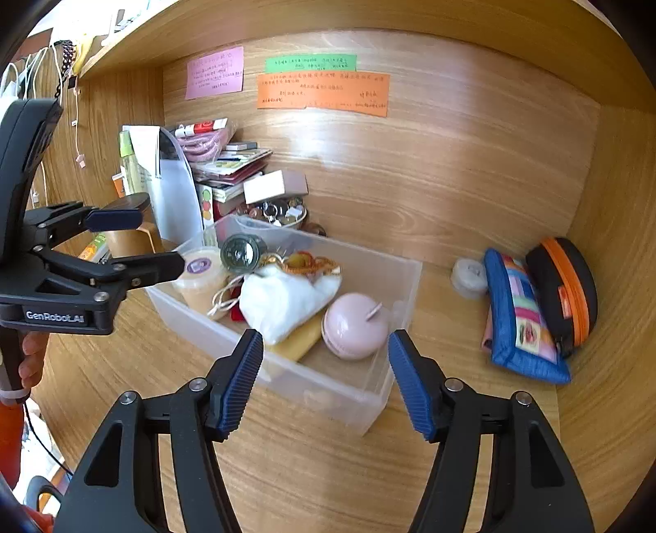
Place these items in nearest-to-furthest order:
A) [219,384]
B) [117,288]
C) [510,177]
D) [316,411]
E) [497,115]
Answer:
1. [219,384]
2. [117,288]
3. [316,411]
4. [497,115]
5. [510,177]

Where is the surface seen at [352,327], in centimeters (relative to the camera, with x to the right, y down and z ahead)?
(2.5, 4.9, 22.0)

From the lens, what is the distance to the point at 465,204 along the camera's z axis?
316 millimetres

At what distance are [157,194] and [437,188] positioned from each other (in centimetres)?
46.2

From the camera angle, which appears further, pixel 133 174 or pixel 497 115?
pixel 133 174

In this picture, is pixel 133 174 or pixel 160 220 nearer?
pixel 133 174

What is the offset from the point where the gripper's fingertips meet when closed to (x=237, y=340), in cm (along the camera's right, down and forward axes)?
(-6.4, 1.2, 4.2)

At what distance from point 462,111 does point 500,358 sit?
30.2 centimetres

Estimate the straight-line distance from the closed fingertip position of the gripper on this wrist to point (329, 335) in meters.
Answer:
0.100

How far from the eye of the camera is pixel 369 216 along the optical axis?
1.273ft

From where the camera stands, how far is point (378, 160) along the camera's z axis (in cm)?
33.5

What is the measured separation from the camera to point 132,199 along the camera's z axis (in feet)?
0.930

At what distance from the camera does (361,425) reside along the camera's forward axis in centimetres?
17.3

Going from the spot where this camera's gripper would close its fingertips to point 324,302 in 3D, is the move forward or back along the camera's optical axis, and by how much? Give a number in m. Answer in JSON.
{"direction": "forward", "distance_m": 0.104}

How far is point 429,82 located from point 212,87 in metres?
0.367

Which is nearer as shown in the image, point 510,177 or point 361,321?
point 361,321

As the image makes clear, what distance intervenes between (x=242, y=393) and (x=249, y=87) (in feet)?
1.440

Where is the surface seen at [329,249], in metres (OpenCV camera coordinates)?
(0.006, -0.026, 0.288)

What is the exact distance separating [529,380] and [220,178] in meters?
0.490

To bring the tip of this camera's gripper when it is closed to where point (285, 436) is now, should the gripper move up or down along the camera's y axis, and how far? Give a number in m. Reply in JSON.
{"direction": "down", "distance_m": 0.103}

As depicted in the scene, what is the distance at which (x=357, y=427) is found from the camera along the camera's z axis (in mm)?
179

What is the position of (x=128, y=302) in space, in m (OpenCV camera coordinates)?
(-0.280, 0.043, 0.283)

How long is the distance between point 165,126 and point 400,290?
578 millimetres

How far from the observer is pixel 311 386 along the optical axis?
162 millimetres

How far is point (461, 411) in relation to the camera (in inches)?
2.37

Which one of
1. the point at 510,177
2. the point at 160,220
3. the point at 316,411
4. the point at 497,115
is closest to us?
the point at 316,411

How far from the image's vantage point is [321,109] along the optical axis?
0.317 m
